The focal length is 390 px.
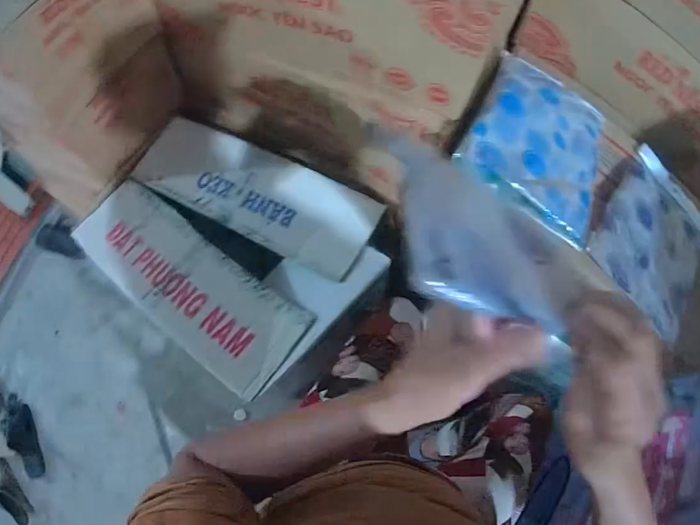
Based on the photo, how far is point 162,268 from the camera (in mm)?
619

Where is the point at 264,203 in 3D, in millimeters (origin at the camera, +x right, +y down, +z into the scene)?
(-150, -106, 679)

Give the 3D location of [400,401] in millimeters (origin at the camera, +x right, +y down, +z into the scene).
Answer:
(31, 82, 221)

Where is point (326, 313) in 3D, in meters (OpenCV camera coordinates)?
(-0.037, 0.079, 0.603)

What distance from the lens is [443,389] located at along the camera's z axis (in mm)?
203

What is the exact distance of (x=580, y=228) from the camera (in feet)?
1.500

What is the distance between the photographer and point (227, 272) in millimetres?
634

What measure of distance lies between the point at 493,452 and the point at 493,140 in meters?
0.465

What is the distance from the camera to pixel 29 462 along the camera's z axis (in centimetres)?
77.2

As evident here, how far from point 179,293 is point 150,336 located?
1.679 feet

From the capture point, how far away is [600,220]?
475 mm

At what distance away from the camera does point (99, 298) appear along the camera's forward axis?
1037 millimetres

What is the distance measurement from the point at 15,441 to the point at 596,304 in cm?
141.3

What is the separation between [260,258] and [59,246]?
959 millimetres

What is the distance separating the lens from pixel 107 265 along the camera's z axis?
0.598m

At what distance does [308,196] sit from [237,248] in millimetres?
156

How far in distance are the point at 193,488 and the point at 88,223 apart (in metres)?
0.622

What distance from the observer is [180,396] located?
36.74 inches
